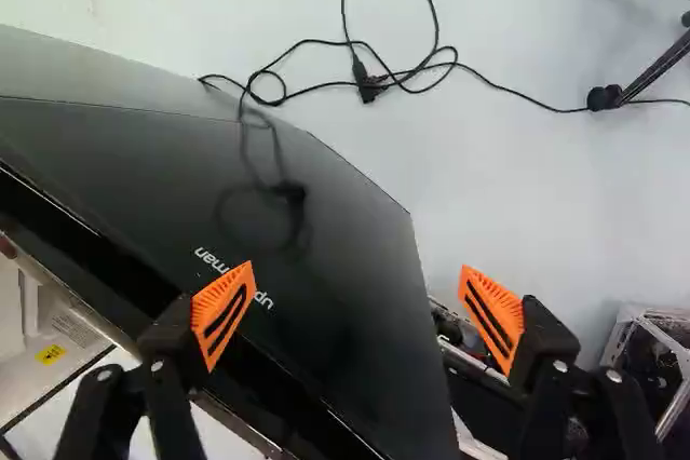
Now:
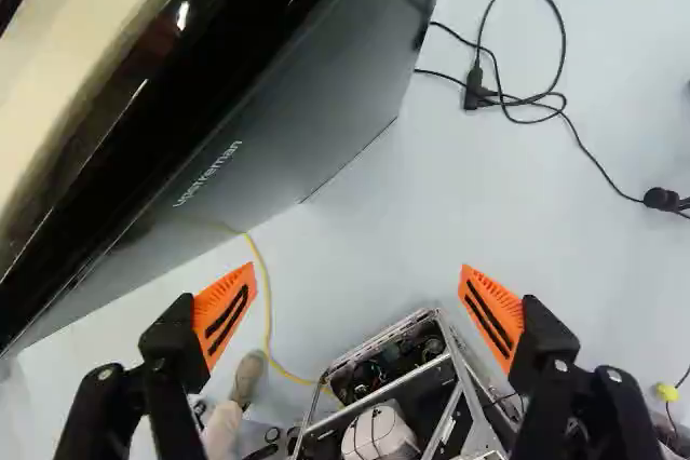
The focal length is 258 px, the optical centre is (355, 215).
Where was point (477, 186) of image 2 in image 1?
[411, 166]
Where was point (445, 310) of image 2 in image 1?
[437, 289]
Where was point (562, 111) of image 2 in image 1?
[456, 62]
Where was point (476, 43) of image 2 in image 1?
[346, 40]
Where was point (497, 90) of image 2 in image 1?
[385, 72]
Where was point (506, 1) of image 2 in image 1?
out of view
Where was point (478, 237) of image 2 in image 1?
[435, 211]
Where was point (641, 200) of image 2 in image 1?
[585, 107]
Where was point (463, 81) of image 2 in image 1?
[350, 80]
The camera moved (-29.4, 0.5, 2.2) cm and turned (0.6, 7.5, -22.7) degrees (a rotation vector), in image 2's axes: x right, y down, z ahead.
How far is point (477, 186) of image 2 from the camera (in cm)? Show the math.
Same point in image 1: (411, 166)
Lens distortion: small
Without the rotation = (411, 166) rotated by (-0.6, -7.5, 22.7) degrees = (391, 188)
Parallax in x = 391 − 477 = -86 px
Pixels from centre = 391 − 355 = 36 px
Depth = (focal length × move right − pixels from centre × move ahead) / parallax = (258 × (-29.4) − 36 × 2.2) / (-86) = (-7585.2 − 79.2) / (-86) = -7664.4 / (-86) = 89.1 cm
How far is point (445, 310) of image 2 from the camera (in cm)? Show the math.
Same point in image 1: (437, 289)
Lens distortion: small
Without the rotation = (437, 289) rotated by (-0.6, -7.5, 22.7) degrees = (368, 309)
Parallax in x = 368 − 445 = -77 px
Pixels from centre = 368 − 355 = 13 px
Depth = (focal length × move right − pixels from centre × move ahead) / parallax = (258 × (-29.4) − 13 × 2.2) / (-77) = (-7585.2 − 28.6) / (-77) = -7613.8 / (-77) = 98.9 cm
